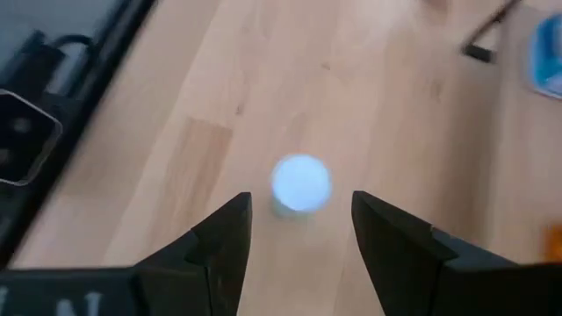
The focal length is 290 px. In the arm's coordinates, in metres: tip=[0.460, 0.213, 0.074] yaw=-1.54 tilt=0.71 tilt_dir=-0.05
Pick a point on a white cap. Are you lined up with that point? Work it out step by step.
White cap: pixel (301, 183)
Going straight down, the gripper lands at: (299, 215)
Error right in the image ≈ 0.001 m
Error up in the image ≈ 0.015 m
Image right, in the arm's axes = (cos(yaw), sin(yaw)) = (cos(-1.54), sin(-1.54)) = (0.031, -1.000)
Image up, in the arm's axes = (-sin(yaw), cos(yaw)) = (1.000, 0.031)
Move = error right × image right + error up × image up = 0.001 × (0.031, -1.000) + 0.015 × (1.000, 0.031) = (0.015, -0.001) m
Goal = tip + move = (0.460, 0.213) + (0.015, -0.001) = (0.475, 0.212) m
Length of the move = √(0.015² + (-0.001)²) = 0.015 m
Lined up (within 0.02 m)? 0.015 < 0.02, so yes
